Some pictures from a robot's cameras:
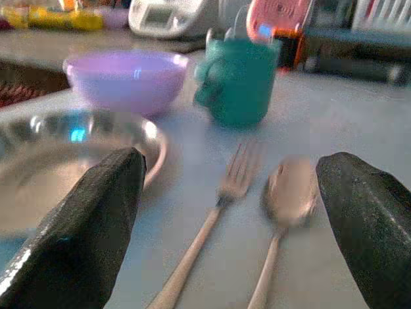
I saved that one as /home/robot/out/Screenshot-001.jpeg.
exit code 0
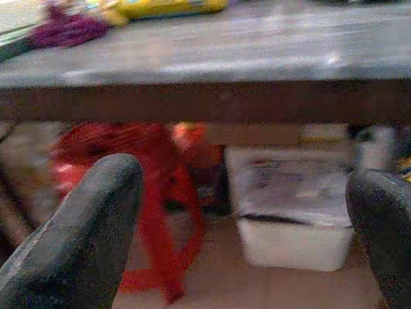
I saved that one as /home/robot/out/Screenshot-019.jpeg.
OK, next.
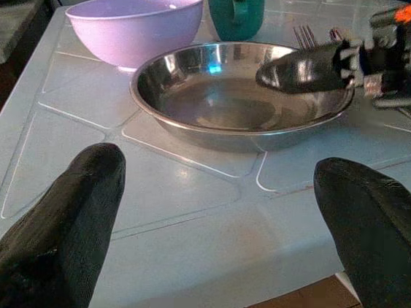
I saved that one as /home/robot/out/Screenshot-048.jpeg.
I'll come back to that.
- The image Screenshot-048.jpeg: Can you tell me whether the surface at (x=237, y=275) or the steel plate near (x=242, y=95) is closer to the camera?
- the surface at (x=237, y=275)
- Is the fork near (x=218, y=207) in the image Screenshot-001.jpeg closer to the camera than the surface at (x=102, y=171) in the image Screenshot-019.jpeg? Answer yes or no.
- no
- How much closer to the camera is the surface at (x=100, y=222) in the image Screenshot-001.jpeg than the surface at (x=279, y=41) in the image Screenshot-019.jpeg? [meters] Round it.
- 0.40 m
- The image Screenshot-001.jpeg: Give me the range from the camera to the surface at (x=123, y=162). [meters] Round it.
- 0.08 m
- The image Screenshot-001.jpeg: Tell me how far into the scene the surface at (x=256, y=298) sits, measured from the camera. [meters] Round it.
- 0.14 m
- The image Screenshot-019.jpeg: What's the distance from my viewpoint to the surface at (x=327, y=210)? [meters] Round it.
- 0.77 m
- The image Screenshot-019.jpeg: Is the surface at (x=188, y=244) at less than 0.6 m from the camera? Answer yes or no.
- no
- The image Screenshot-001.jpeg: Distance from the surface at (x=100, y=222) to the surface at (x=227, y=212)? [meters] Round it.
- 0.13 m
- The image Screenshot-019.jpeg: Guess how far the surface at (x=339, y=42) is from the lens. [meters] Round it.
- 0.43 m
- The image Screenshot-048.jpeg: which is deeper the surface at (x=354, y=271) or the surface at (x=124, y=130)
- the surface at (x=124, y=130)
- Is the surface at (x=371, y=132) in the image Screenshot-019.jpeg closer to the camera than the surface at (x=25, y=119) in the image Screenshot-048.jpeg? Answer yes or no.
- no
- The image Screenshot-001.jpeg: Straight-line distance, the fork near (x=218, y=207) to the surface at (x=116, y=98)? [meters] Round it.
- 0.15 m
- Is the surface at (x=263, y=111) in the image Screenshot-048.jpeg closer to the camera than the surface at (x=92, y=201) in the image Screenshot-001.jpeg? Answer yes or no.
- no
